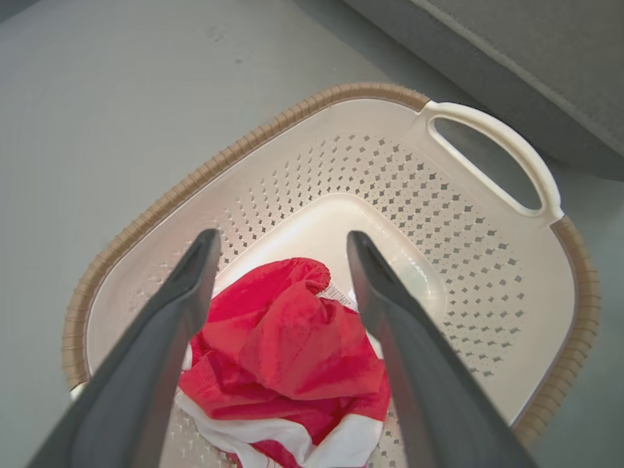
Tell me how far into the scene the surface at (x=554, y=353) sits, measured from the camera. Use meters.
~0.209 meters
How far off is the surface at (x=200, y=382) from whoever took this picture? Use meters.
~0.219 meters
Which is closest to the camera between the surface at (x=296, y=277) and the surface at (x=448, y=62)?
the surface at (x=296, y=277)
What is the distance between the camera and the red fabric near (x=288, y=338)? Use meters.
~0.242 meters
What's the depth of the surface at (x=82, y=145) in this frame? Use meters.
~0.364 meters
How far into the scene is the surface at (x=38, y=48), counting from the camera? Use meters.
~0.399 meters
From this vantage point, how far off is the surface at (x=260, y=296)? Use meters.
~0.298 meters
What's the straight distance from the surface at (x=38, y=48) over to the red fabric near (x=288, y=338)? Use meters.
~0.539 meters
